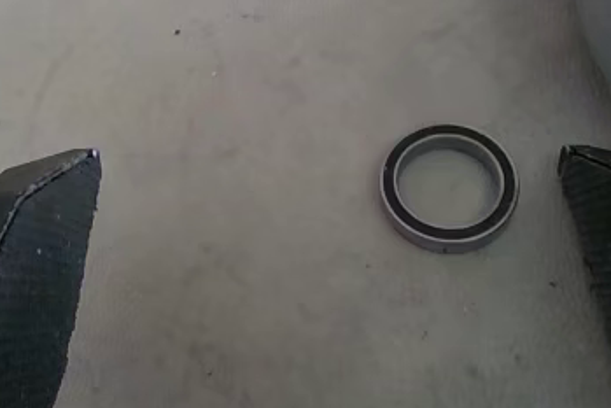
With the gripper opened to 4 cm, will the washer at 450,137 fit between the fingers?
Yes.
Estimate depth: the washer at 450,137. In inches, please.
Roughly 4.3 in.
